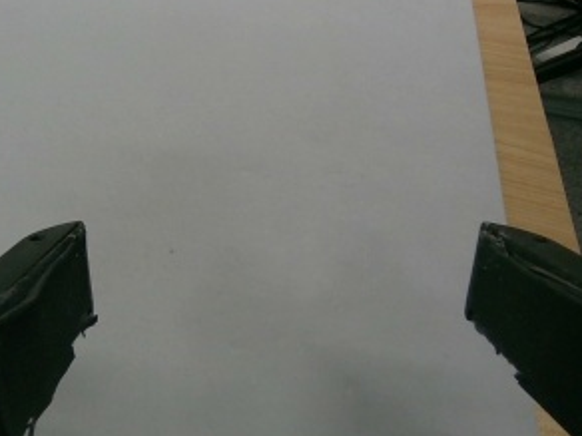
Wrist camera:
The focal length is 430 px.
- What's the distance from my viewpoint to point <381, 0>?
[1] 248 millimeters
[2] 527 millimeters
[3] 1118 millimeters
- [1]
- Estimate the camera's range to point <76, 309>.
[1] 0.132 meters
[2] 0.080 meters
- [2]
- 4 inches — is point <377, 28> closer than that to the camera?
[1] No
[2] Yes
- [1]
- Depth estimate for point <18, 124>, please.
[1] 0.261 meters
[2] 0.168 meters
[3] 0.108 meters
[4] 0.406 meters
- [2]
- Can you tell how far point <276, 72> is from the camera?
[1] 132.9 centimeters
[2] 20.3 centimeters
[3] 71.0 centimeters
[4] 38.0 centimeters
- [2]
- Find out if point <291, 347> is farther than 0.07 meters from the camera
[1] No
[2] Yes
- [2]
